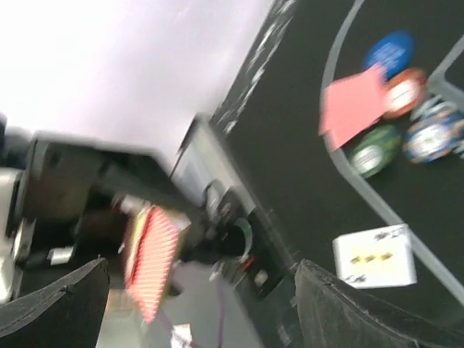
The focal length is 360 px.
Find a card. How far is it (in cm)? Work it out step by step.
Pixel: (373, 258)
Endpoints: (336, 264), (412, 253)
Span in the image = √((412 − 336)² + (264 − 253)²) = 77 px
Physical span ≈ 9.2 cm
Distance = focal length × physical span ÷ span in the image = 360 × 9.2 ÷ 77 = 43.0 cm
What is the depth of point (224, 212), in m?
0.667
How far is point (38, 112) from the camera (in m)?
0.656
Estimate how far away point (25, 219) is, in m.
0.249
